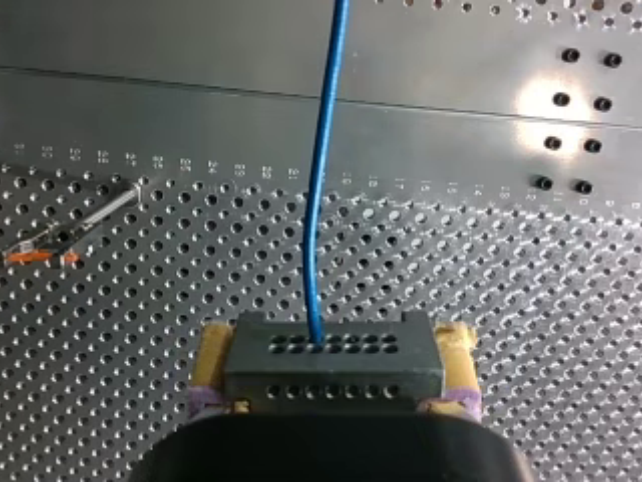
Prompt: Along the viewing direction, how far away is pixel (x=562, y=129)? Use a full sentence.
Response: The range from the camera to pixel (x=562, y=129) is 0.441 meters.

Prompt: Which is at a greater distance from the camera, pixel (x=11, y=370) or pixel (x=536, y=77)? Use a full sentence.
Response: Given pixel (x=11, y=370) and pixel (x=536, y=77), the farther one from the lens is pixel (x=11, y=370).

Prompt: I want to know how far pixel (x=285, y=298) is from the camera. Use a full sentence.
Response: The distance from the camera to pixel (x=285, y=298) is 0.479 meters.

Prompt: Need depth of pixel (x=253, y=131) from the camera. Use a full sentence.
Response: The distance from the camera to pixel (x=253, y=131) comes out to 0.442 meters.

